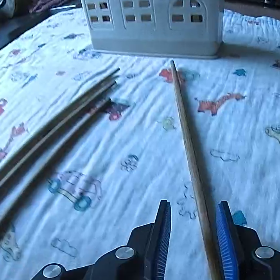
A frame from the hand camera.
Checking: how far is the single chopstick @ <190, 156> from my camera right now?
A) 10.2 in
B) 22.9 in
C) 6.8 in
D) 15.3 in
C
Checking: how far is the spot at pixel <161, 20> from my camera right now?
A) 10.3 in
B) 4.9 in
A
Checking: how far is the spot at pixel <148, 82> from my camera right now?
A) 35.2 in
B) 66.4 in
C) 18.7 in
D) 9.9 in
D
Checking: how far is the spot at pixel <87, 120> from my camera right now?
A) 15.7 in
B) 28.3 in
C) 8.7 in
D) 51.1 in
C
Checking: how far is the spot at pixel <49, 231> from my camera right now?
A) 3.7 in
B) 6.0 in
B
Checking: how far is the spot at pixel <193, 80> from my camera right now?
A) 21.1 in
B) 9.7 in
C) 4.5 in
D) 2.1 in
B
